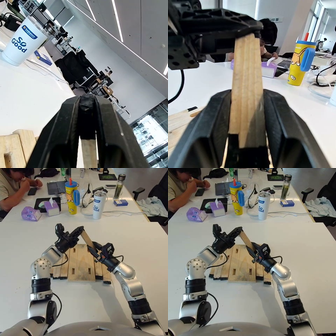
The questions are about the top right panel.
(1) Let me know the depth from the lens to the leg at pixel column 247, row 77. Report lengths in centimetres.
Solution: Depth: 10.0cm.
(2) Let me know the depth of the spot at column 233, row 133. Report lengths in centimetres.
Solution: Depth: 7.5cm.
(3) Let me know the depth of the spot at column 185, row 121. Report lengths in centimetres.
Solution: Depth: 23.0cm.
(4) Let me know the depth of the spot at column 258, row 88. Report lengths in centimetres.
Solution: Depth: 9.4cm.
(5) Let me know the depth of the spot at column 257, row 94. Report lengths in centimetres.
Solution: Depth: 9.1cm.
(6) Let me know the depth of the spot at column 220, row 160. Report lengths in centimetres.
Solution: Depth: 6.0cm.
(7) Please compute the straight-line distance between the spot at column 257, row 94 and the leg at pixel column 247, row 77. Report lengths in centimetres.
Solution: My estimate is 2.0cm.
